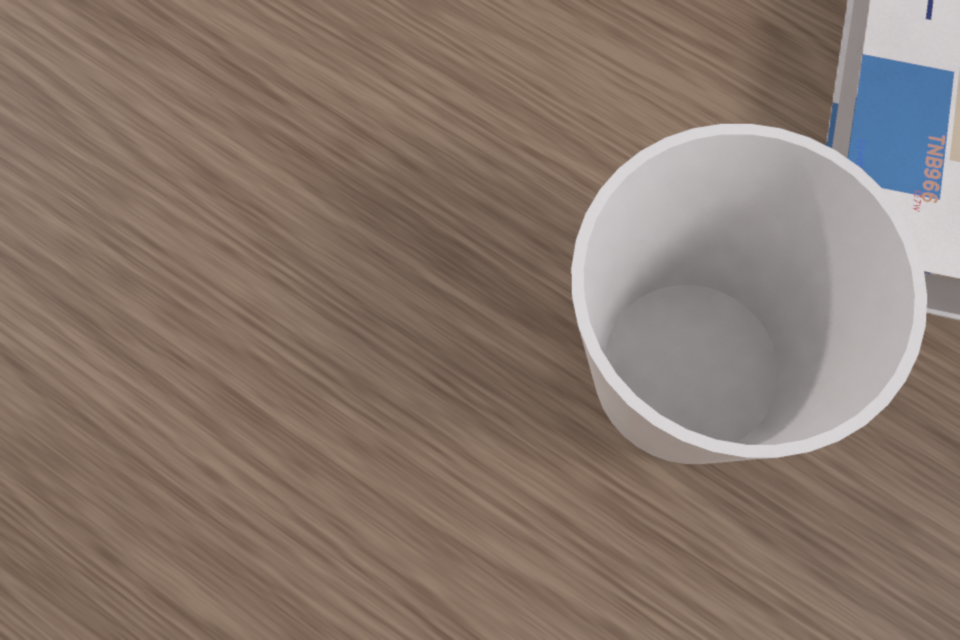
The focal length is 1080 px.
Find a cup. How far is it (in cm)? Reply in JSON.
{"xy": [745, 296], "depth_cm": 34.5}
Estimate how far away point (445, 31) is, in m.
0.39
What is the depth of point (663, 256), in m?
0.33
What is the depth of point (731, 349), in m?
0.34
